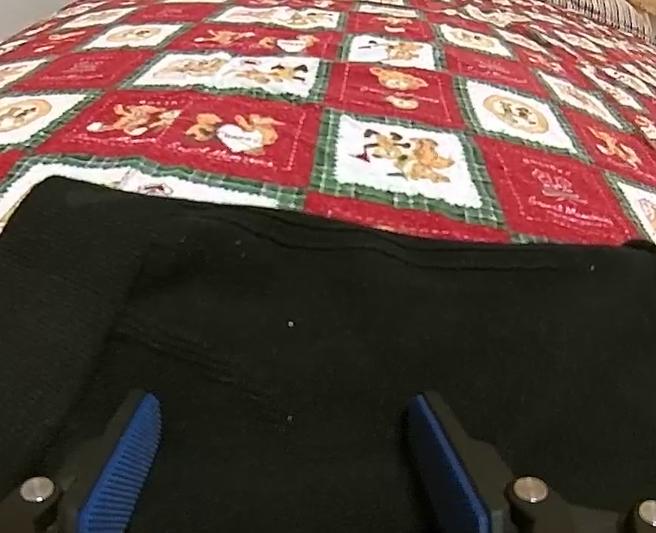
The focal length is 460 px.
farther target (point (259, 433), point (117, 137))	point (117, 137)
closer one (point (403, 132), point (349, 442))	point (349, 442)
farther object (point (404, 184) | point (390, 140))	point (390, 140)
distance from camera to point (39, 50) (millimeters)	360
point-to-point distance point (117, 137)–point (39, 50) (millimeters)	264
